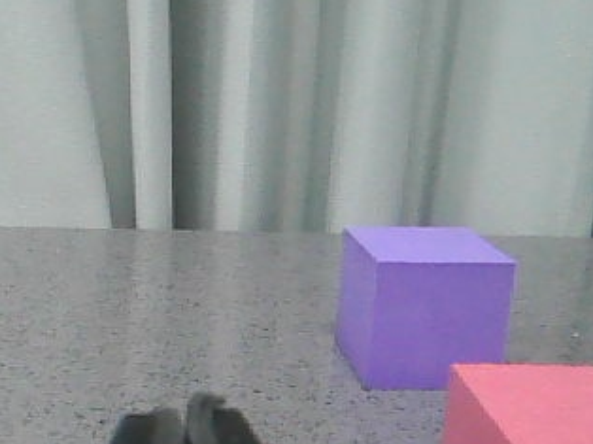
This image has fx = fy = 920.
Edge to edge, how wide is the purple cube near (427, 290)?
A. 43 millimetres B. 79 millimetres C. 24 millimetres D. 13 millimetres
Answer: B
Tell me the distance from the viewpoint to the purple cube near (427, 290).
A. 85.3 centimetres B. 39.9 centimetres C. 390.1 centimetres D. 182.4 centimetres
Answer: B
